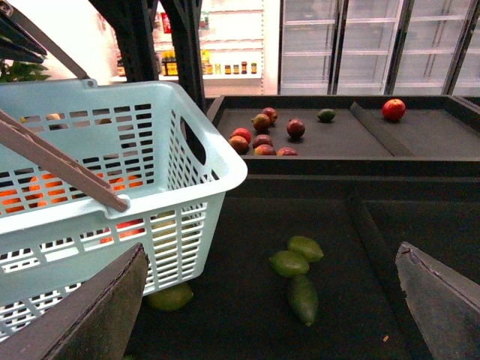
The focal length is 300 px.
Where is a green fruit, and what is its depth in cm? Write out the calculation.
Position in the image: (302, 245)
Edges: (290, 238), (321, 257)
Size in pixels = sqrt((321 - 290)**2 + (257 - 238)**2) = 36 px
Physical size ~ 7.8 cm
Distance = focal length * physical size / size in pixels = 300 * 7.8 / 36 = 65.0 cm
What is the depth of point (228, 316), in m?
0.55
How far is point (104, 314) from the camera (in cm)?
7.6
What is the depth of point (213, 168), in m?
0.33
